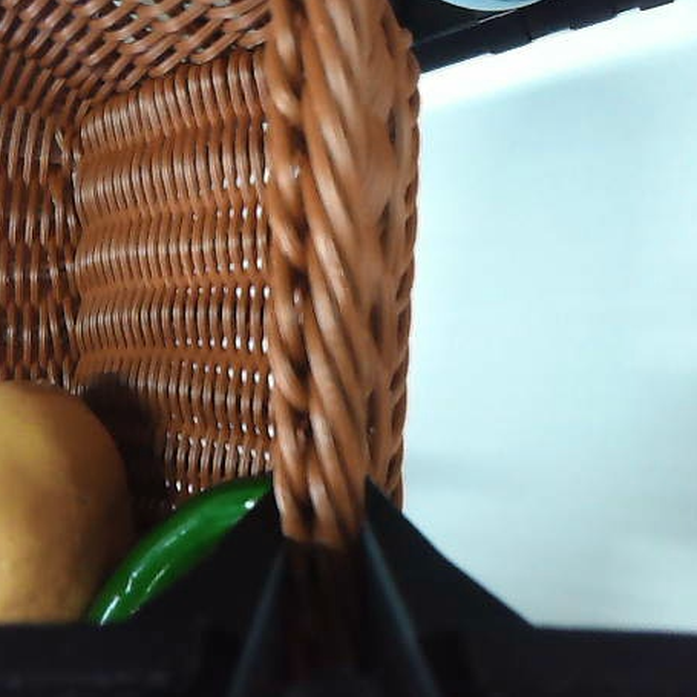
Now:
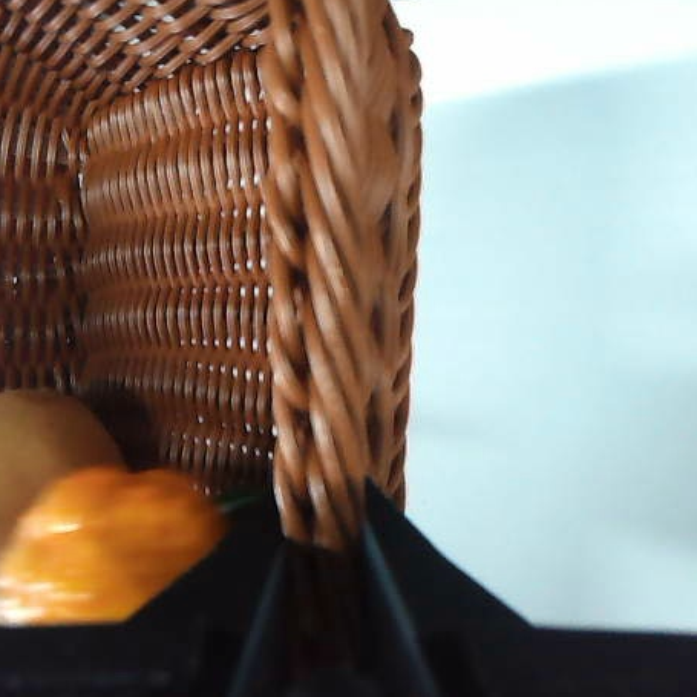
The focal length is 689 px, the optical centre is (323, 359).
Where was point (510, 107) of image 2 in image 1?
hidden
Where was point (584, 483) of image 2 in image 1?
[485, 542]
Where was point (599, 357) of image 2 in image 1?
[491, 425]
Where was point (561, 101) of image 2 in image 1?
[448, 197]
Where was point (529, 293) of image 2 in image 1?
[431, 370]
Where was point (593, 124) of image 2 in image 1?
[475, 216]
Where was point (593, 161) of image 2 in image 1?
[477, 249]
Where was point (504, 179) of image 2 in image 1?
hidden
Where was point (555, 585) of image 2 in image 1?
hidden
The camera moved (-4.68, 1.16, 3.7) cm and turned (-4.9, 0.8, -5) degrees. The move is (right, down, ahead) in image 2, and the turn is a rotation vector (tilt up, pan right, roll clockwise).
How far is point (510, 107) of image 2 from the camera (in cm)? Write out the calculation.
In image 1: hidden, so can't triangulate
Estimated depth ≈ 38.2 cm
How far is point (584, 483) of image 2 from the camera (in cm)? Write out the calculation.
In image 1: (485, 542)
Lens distortion: small
With the camera's turn undone = (485, 542) rotated by (4.9, -0.8, 5) degrees = (458, 492)
Disparity in x = 458 − 584 = -126 px
Pixels from centre = 458 − 323 = 135 px
Depth = (focal length × move right − pixels from centre × move ahead) ÷ disparity = (689 × (-4.68) − 135 × 3.7) ÷ (-126) = (-3224.52 − 499.5) ÷ (-126) = -3724.02 ÷ (-126) = 29.6 cm
